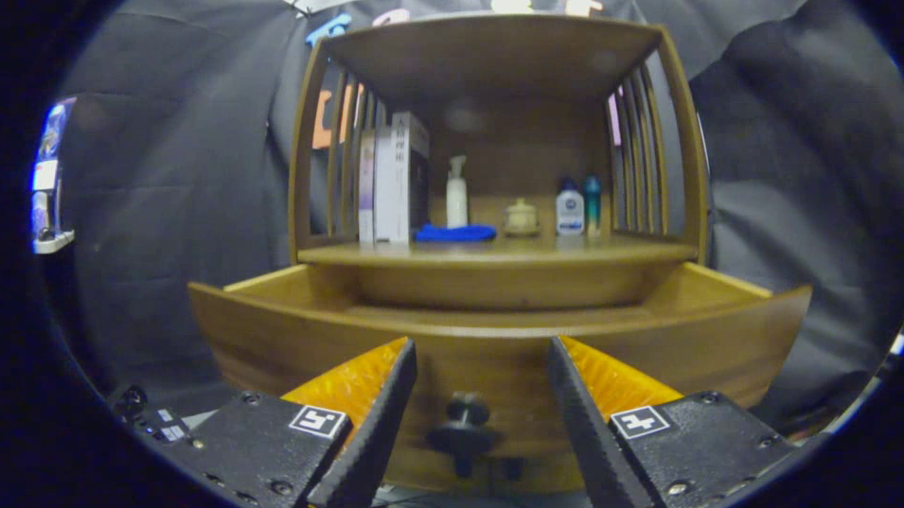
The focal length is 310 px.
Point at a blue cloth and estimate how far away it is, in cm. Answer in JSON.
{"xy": [454, 232], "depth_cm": 55.4}
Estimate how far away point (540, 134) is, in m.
0.690
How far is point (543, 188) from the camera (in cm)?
69.0
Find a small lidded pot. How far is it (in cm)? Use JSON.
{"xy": [522, 218], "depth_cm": 61.5}
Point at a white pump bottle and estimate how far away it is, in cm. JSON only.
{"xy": [456, 194], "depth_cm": 65.1}
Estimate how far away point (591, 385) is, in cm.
9.2
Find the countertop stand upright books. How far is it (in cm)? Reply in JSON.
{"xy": [392, 180], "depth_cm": 54.4}
